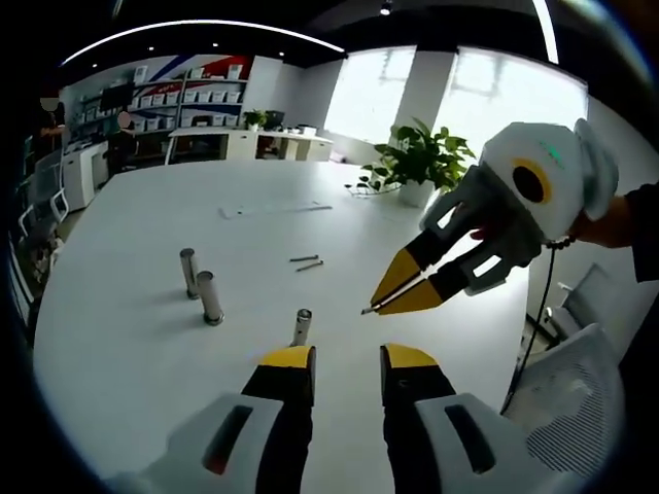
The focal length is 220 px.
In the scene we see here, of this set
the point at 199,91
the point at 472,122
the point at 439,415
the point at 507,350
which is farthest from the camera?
the point at 199,91

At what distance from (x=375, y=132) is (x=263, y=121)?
1753 millimetres

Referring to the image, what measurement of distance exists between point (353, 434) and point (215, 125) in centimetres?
525.0

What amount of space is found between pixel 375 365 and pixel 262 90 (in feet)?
18.246

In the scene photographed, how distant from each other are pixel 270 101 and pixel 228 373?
5.571 meters

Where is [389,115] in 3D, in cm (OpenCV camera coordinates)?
(72.5, -206.2, 282.9)

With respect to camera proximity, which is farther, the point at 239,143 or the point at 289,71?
the point at 289,71

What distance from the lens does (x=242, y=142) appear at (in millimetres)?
2293

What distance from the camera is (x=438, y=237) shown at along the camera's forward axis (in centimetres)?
14.0

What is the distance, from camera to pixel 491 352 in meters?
0.264

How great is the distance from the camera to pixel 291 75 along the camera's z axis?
397.1 cm

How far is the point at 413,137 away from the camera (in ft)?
2.409

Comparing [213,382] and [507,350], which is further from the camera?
[507,350]

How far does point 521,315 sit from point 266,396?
21.94 inches

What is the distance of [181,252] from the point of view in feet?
0.658

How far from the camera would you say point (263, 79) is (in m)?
3.638

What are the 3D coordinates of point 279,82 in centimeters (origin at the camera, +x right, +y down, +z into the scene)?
(-150.6, -402.1, 393.1)

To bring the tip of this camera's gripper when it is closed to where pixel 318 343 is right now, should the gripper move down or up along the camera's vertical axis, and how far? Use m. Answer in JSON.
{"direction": "down", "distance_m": 0.047}

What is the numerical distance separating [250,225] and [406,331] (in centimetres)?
34.4

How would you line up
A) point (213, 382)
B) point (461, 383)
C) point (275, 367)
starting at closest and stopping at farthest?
point (275, 367), point (213, 382), point (461, 383)

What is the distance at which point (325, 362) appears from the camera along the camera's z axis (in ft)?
0.698

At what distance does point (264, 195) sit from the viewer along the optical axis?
562 millimetres

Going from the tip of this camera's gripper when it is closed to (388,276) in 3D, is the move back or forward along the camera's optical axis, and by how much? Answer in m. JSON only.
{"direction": "forward", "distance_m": 0.035}

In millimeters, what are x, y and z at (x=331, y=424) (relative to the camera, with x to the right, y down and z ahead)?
(-10, 160, 153)

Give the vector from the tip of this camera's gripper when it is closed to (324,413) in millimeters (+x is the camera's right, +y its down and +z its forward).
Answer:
(-20, 94, 47)

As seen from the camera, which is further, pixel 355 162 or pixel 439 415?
pixel 355 162

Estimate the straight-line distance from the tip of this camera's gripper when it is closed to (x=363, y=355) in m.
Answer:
0.134
